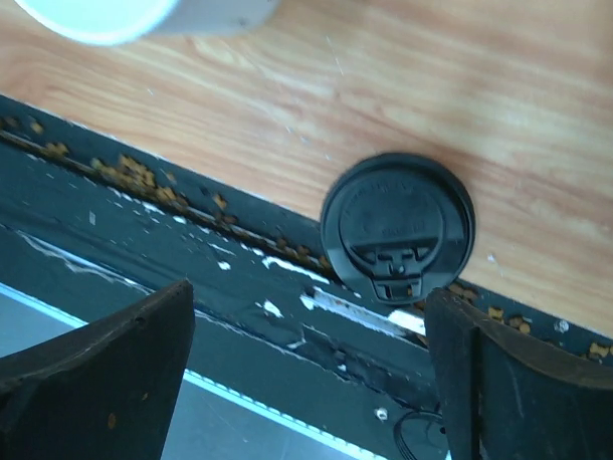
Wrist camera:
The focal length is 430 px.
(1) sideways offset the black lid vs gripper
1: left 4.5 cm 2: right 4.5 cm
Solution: 2
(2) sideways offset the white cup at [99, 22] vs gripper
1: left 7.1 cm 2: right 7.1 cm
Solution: 1
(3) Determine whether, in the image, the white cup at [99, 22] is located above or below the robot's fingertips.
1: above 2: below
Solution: 1
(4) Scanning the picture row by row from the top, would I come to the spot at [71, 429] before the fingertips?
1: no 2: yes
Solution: 1
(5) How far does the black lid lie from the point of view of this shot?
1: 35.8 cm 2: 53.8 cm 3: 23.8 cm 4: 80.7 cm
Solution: 3
